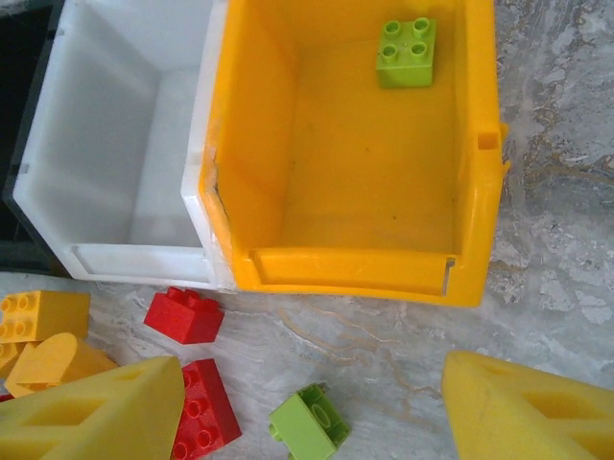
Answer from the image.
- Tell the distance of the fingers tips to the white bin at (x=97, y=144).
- The gap is 225 mm.
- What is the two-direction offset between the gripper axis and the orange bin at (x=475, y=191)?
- Shift 58 mm to the right and 28 mm up.
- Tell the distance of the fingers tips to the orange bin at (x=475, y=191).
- The gap is 86 mm.
